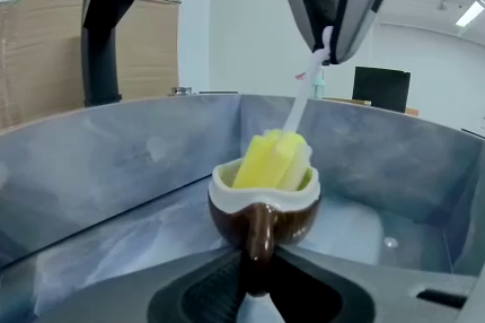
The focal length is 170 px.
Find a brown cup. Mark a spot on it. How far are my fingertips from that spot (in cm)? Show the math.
Where the fingertips would meet: pixel (268, 242), depth ≈ 11.0 cm
Brown cup: pixel (254, 220), depth ≈ 9.3 cm
Forward = object depth - fingertip depth = 9.3 - 11.0 = -1.7 cm
Right of the fingertips ≈ -1.0 cm
Down from the fingertips ≈ -2.2 cm
Straight-line distance = sqrt(forward^2 + right^2 + down^2) = sqrt((-1.7)^2 + (-1.0)^2 + (-2.2)^2) = 3.0 cm
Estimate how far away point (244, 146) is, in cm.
31.6
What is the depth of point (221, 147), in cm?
28.3
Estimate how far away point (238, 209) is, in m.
0.104
